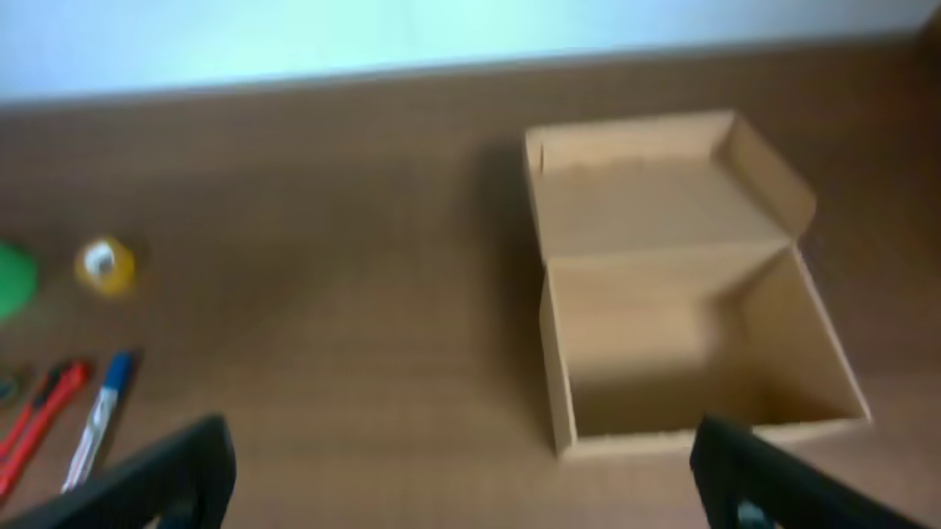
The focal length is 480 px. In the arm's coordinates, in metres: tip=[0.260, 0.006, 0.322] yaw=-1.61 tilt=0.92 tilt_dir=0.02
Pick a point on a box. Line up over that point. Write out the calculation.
Box: pixel (669, 318)
Going straight down, the gripper lands at: (496, 497)
Gap right in the picture: about 0.166 m
Gap up in the picture: about 0.154 m
Picture right, in the arm's axes = (cos(yaw), sin(yaw)) = (cos(-1.61), sin(-1.61)) = (-0.039, -0.999)
Picture up, in the arm's axes = (-sin(yaw), cos(yaw)) = (0.999, -0.039)
Move = gap right * picture right + gap up * picture up = 0.166 * (-0.039, -0.999) + 0.154 * (0.999, -0.039) = (0.147, -0.172) m
New position = tip + move = (0.260, 0.006) + (0.147, -0.172) = (0.407, -0.166) m
Length of the move = sqrt(0.147^2 + (-0.172)^2) = 0.226 m
Lined up before moving (within 0.02 m)? 0.226 >= 0.02, so no
